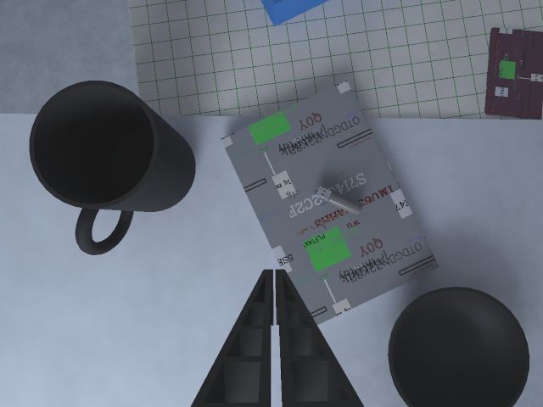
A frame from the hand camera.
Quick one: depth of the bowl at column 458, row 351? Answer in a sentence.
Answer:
The image puts the bowl at column 458, row 351 at a depth of 28.7 cm.
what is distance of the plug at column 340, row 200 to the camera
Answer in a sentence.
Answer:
Seen from the camera, the plug at column 340, row 200 lies at a depth of 27.7 cm.
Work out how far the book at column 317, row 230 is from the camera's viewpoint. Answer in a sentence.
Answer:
Measured from the camera, the book at column 317, row 230 is 28.7 cm away.
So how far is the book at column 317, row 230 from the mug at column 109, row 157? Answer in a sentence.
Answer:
The 3D distance between the book at column 317, row 230 and the mug at column 109, row 157 comes to 20.5 cm.
